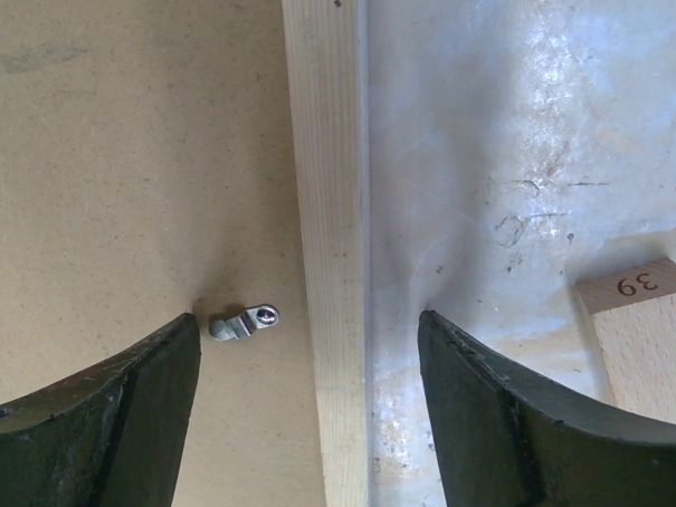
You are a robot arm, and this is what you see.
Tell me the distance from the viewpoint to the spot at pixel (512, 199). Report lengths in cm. 12.8 centimetres
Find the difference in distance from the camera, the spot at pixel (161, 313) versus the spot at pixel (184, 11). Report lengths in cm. 4.9 centimetres
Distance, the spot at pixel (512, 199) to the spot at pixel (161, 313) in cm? 11.7 centimetres
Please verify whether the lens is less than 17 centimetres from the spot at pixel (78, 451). yes
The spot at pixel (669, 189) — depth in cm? 12.2 centimetres
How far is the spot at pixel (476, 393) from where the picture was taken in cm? 9.6 centimetres
